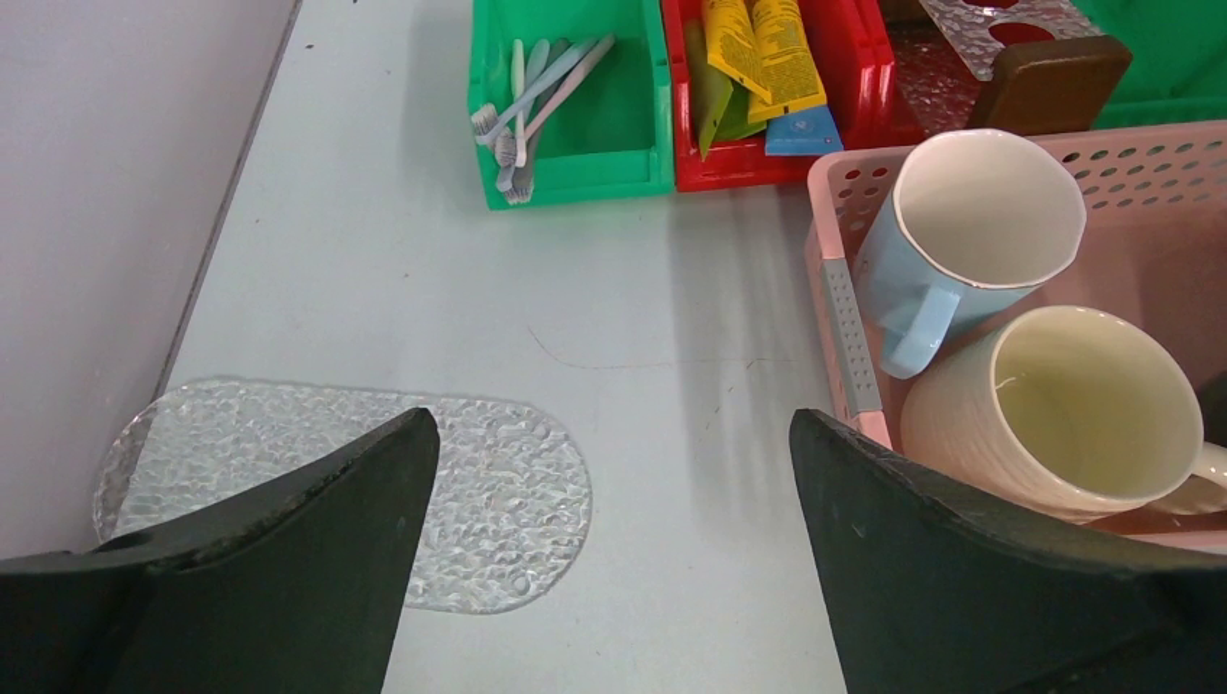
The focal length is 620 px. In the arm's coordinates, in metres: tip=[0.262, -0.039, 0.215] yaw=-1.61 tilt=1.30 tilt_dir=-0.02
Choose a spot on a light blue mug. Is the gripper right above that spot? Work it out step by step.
Light blue mug: pixel (973, 237)
Going straight down, the gripper lands at: (640, 540)
Error right in the picture ≈ 0.176 m
Error up in the picture ≈ 0.136 m
Picture right, in the arm's axes = (cos(yaw), sin(yaw)) = (cos(-1.61), sin(-1.61)) = (-0.039, -0.999)
Picture up, in the arm's axes = (-sin(yaw), cos(yaw)) = (0.999, -0.039)
Move = error right × picture right + error up × picture up = 0.176 × (-0.039, -0.999) + 0.136 × (0.999, -0.039) = (0.129, -0.181) m
Goal = tip + move = (0.262, -0.039) + (0.129, -0.181) = (0.391, -0.220) m
Distance to move = √(0.129² + (-0.181)²) = 0.222 m
Lined up (within 0.02 m)? 0.222 ≥ 0.02, so no
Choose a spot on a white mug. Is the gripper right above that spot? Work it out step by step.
White mug: pixel (1054, 415)
Going straight down, the gripper lands at: (640, 540)
Error right in the picture ≈ 0.231 m
Error up in the picture ≈ 0.061 m
Picture right, in the arm's axes = (cos(yaw), sin(yaw)) = (cos(-1.61), sin(-1.61)) = (-0.039, -0.999)
Picture up, in the arm's axes = (-sin(yaw), cos(yaw)) = (0.999, -0.039)
Move = error right × picture right + error up × picture up = 0.231 × (-0.039, -0.999) + 0.061 × (0.999, -0.039) = (0.052, -0.233) m
Goal = tip + move = (0.262, -0.039) + (0.052, -0.233) = (0.314, -0.272) m
Distance to move = √(0.052² + (-0.233)²) = 0.239 m
Lined up (within 0.02 m)? 0.239 ≥ 0.02, so no
